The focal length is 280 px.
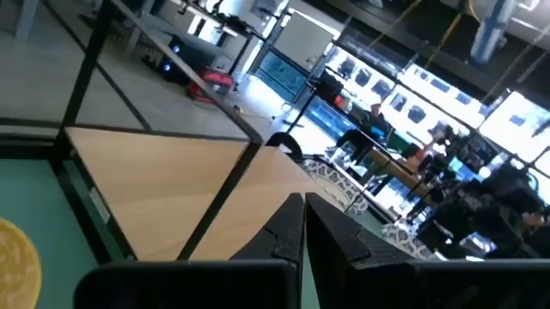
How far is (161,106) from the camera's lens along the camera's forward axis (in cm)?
277.6

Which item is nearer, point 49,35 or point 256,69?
point 49,35

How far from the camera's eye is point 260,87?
14.206 ft

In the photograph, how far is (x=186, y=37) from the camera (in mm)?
3566

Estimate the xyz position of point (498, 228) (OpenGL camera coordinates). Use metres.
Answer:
(0.407, -0.132, -0.506)

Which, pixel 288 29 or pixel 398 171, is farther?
pixel 288 29

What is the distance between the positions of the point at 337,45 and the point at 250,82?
139.8cm

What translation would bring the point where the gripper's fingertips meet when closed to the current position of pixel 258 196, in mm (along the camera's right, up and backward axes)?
(-39, -39, -300)

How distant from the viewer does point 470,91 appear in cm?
326.6

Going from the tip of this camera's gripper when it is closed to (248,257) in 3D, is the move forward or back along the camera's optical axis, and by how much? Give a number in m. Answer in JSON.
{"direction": "back", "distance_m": 0.050}

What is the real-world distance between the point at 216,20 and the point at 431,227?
3.764m

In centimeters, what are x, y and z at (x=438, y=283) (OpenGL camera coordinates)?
(2.1, -1.6, -3.6)

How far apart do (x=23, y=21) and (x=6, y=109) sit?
1.331 metres

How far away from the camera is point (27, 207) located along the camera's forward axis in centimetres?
23.5

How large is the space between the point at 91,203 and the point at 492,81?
13.283 ft

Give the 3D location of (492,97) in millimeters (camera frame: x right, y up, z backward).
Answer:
(2473, 690, -3164)

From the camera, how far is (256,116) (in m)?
4.261

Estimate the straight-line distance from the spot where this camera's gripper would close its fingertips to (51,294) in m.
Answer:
0.201

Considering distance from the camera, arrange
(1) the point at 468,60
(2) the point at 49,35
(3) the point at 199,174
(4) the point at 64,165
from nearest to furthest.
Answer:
(4) the point at 64,165 → (3) the point at 199,174 → (2) the point at 49,35 → (1) the point at 468,60

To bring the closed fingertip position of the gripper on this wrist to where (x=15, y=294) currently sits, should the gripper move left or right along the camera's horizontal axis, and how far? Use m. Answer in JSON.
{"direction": "left", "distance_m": 0.164}

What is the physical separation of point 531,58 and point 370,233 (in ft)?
13.677

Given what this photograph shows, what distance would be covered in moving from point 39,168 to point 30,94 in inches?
80.12

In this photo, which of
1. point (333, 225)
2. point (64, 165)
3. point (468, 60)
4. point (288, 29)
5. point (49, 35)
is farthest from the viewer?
point (288, 29)

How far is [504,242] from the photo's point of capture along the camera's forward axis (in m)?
0.506

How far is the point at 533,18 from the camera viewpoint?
277.1 cm

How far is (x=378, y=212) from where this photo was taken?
78.6 centimetres
